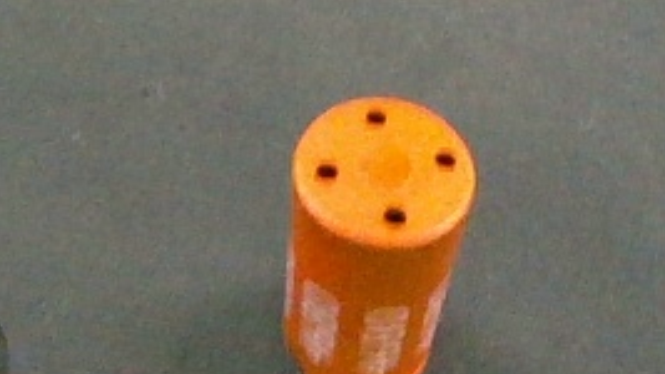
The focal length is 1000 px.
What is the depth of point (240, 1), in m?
0.381
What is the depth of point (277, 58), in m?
0.362
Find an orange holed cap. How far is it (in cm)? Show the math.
Location: (384, 173)
Endpoints: (293, 246), (455, 254)
Span in pixels = √((455 - 293)² + (254 - 246)²) = 162 px
Actual span ≈ 3.7 cm
Depth = focal length · actual span / span in pixels = 1000 · 3.7 / 162 = 22.8 cm
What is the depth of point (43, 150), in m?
0.329
